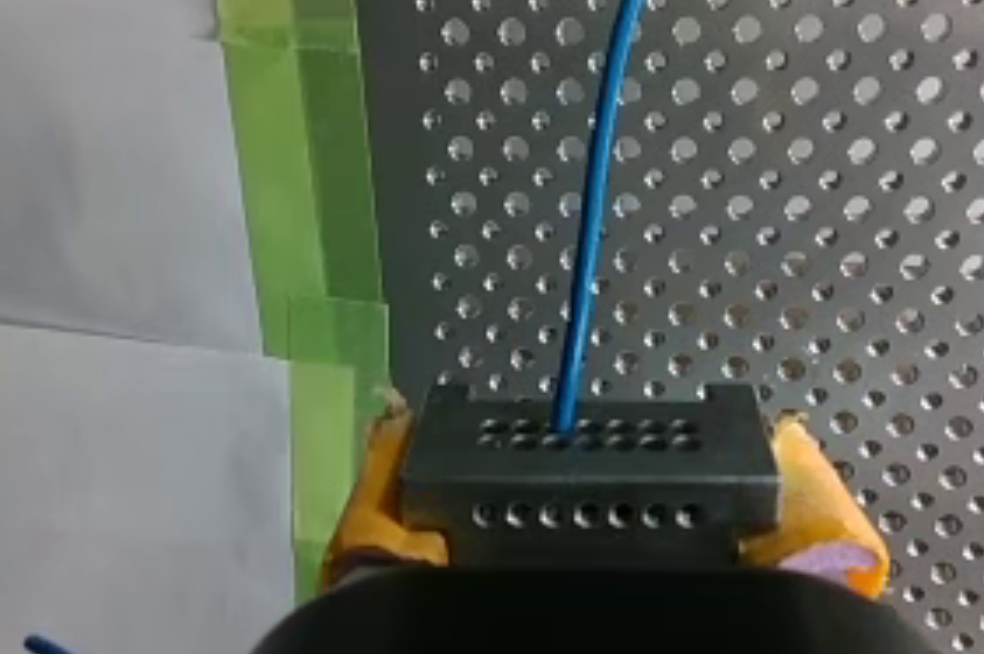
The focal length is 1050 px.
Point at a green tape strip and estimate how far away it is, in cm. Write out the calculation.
Pixel: (299, 131)
Endpoints: (251, 234), (373, 223)
Span in the image = √((373 - 251)² + (234 - 223)²) = 122 px
Real span ≈ 4.8 cm
Depth = focal length × real span / span in the image = 1050 × 4.8 / 122 = 41.3 cm
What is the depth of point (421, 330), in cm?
40.3
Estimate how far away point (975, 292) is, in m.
0.368
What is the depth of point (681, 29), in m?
0.354
